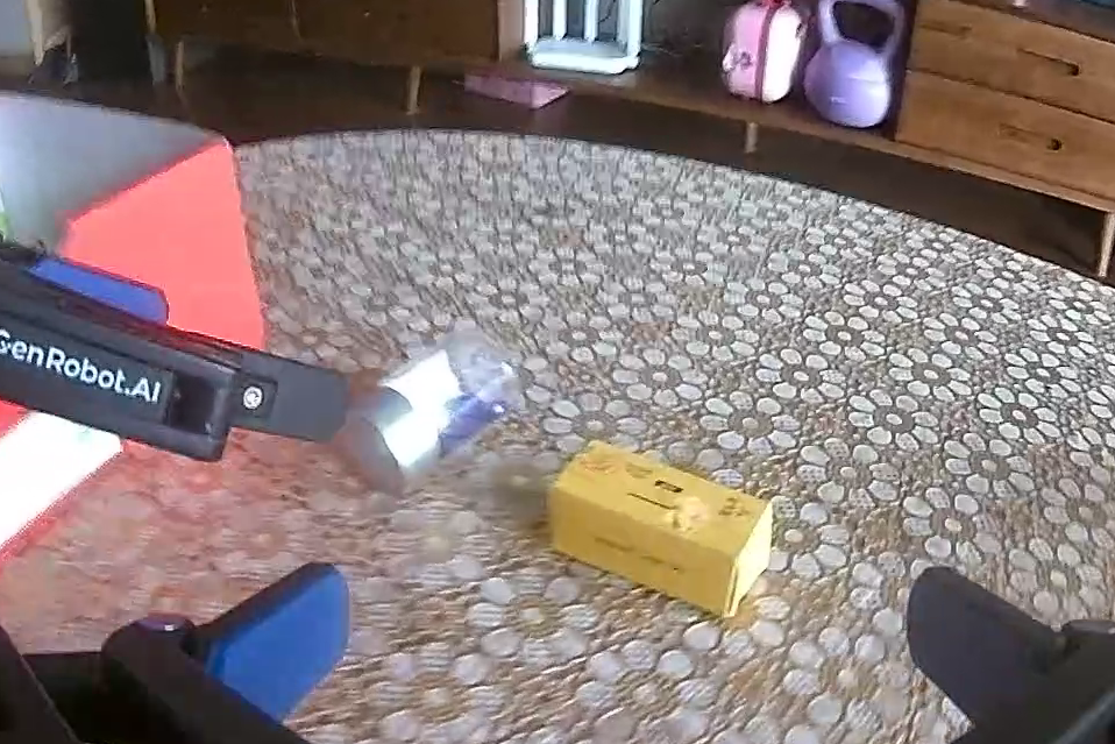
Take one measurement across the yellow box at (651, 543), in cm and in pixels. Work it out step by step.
Physical size ≈ 4.3 cm
Opposite edges: (636, 585), (680, 468)
Size in the image = sqrt((680 - 636)^2 + (585 - 468)^2) = 125 px
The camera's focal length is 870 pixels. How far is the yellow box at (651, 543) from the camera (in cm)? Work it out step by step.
Depth = focal length * physical size / size in the image = 870 * 4.3 / 125 = 29.9 cm
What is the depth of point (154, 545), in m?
0.295
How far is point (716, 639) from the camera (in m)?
0.284
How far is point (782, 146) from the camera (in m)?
1.905
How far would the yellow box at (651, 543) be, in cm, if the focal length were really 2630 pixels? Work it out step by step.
Depth = focal length * physical size / size in the image = 2630 * 4.3 / 125 = 90.5 cm
